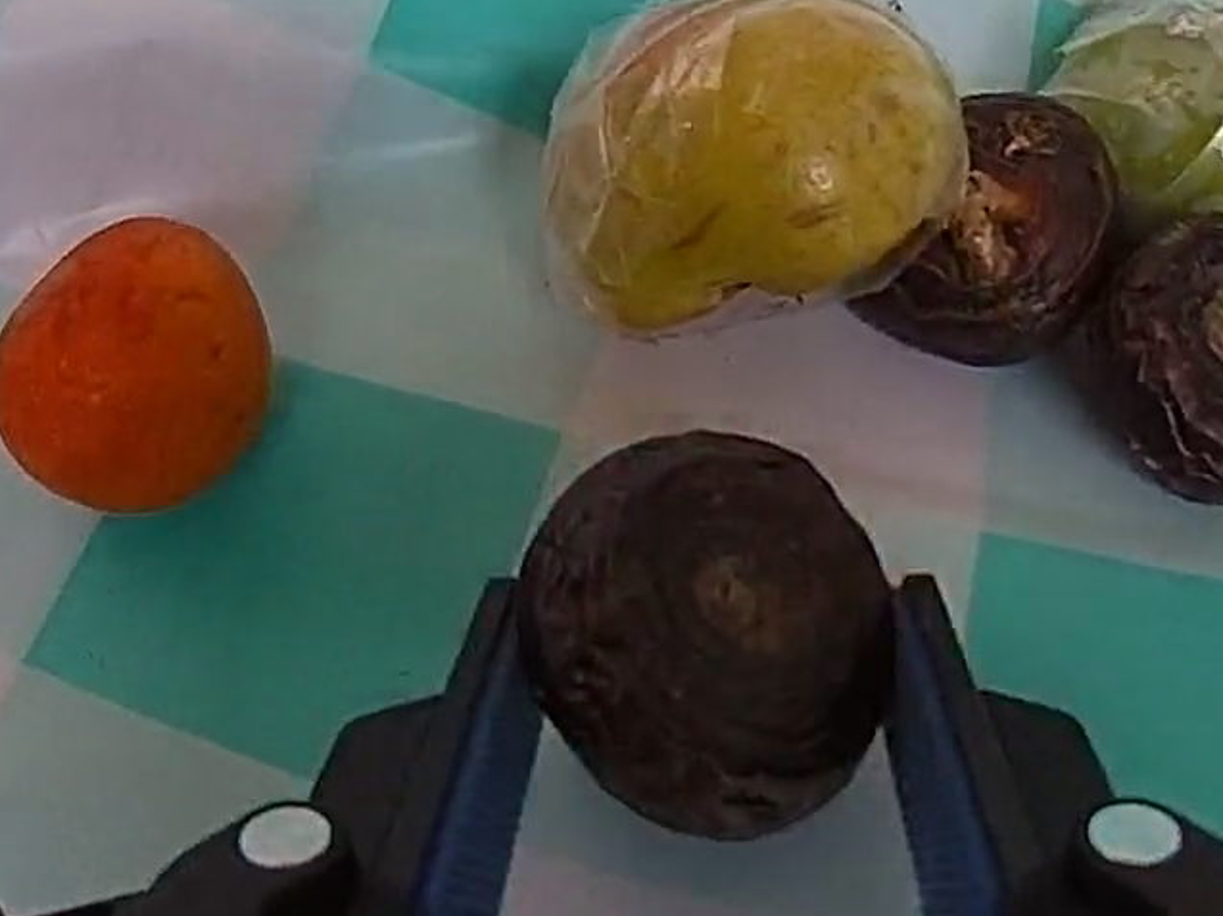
(1) Would you mind estimating how wide the dark fruit at <705, 607> is? No need to be exact.
Solution: 4 centimetres
(2) depth of the dark fruit at <705, 607>
No need to be exact.
Solution: 11 centimetres
